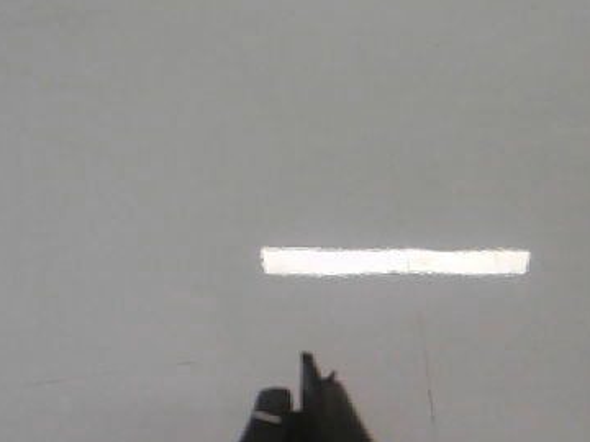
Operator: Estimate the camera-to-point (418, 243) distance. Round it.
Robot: 37cm
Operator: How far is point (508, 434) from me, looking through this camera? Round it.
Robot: 36cm
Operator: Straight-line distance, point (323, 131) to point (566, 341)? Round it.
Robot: 15cm
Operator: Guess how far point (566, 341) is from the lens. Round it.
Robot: 36cm
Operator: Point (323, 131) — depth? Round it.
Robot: 38cm
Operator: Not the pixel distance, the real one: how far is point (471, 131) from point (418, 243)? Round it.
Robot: 6cm
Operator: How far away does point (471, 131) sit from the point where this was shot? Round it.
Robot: 38cm
